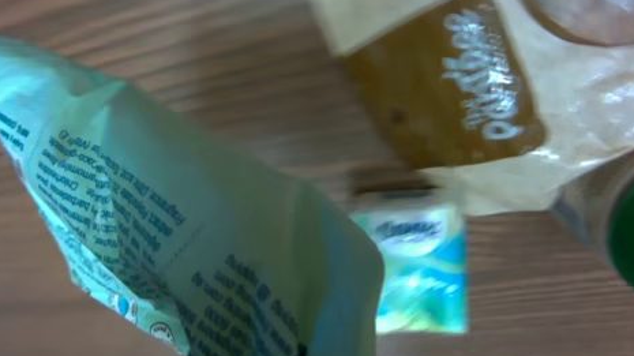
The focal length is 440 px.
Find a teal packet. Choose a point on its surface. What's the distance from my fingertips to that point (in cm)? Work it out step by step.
Where the fingertips would meet: at (273, 343), depth ≈ 9.5 cm
Teal packet: at (409, 218), depth ≈ 21.4 cm
Forward = object depth − fingertip depth = 21.4 − 9.5 = 11.9 cm
Right of the fingertips ≈ 6.6 cm
Down from the fingertips ≈ -1.6 cm
Distance = √(forward² + right² + down²) = √(11.9² + 6.6² + (-1.6)²) = 13.7 cm
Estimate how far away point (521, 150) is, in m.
0.176
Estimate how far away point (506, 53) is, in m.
0.166
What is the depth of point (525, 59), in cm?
16.6
